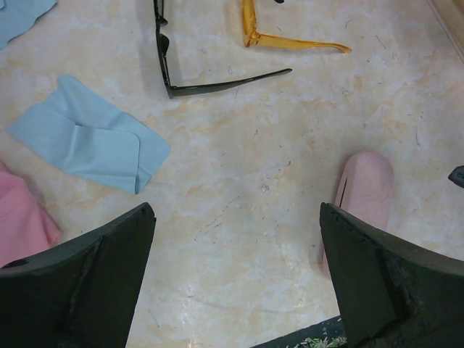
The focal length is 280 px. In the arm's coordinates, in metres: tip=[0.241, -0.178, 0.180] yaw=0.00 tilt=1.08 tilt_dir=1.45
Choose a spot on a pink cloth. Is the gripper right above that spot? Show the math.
Pink cloth: pixel (30, 232)
Spot straight below the gripper: (204, 220)
Offset right in the picture ≈ -0.157 m
Offset up in the picture ≈ -0.013 m
Picture right, in the arm's axes = (cos(yaw), sin(yaw)) = (cos(0.00), sin(0.00)) = (1.000, 0.000)
Picture up, in the arm's axes = (-sin(yaw), cos(yaw)) = (0.000, 1.000)
Move = offset right × picture right + offset up × picture up = -0.157 × (1.000, 0.000) + (-0.013) × (0.000, 1.000) = (-0.157, -0.013) m
New position = tip + move = (0.241, -0.178) + (-0.157, -0.013) = (0.084, -0.191) m
Length of the move = √((-0.157)² + (-0.013)²) = 0.158 m
Lined up (within 0.02 m)? 0.158 ≥ 0.02, so no
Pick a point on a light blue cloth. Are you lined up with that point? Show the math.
Light blue cloth: pixel (76, 130)
Spot straight below the gripper: (204, 220)
Offset right in the picture ≈ -0.130 m
Offset up in the picture ≈ 0.084 m
Picture right, in the arm's axes = (cos(yaw), sin(yaw)) = (cos(0.00), sin(0.00)) = (1.000, 0.000)
Picture up, in the arm's axes = (-sin(yaw), cos(yaw)) = (0.000, 1.000)
Move = offset right × picture right + offset up × picture up = -0.130 × (1.000, 0.000) + 0.084 × (0.000, 1.000) = (-0.130, 0.084) m
New position = tip + move = (0.241, -0.178) + (-0.130, 0.084) = (0.111, -0.094) m
Length of the move = √((-0.130)² + 0.084²) = 0.155 m
Lined up (within 0.02 m)? 0.155 ≥ 0.02, so no
